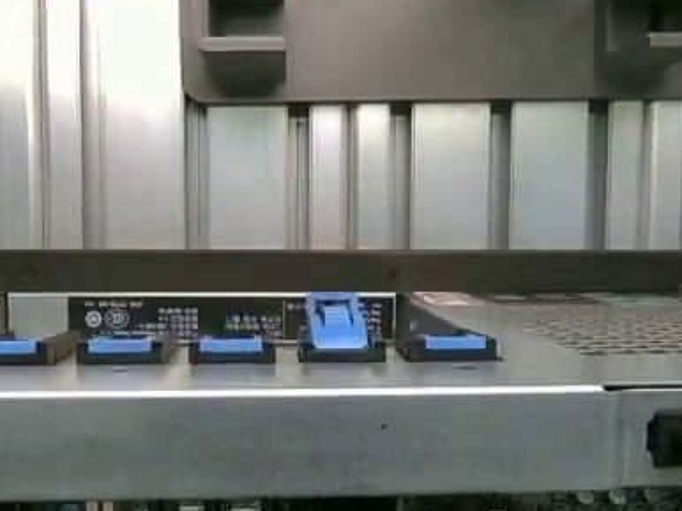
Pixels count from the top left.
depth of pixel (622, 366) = 4.9 in.
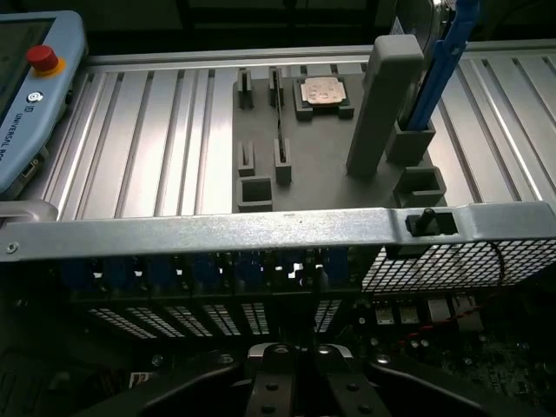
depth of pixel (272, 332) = 9.6 in.
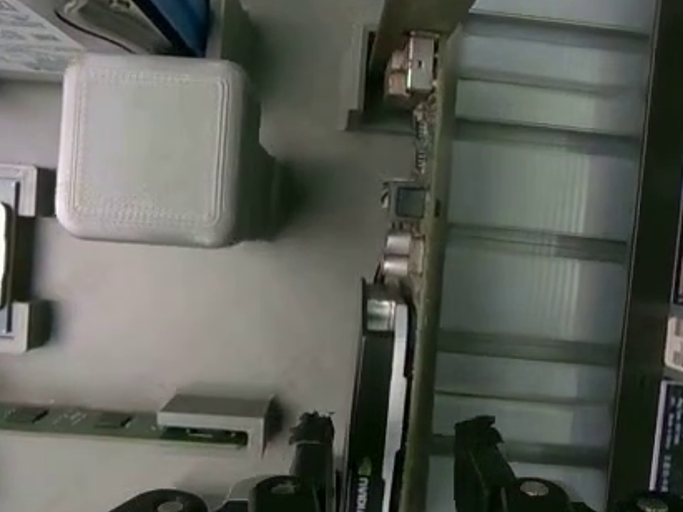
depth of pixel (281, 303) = 9.6 in.
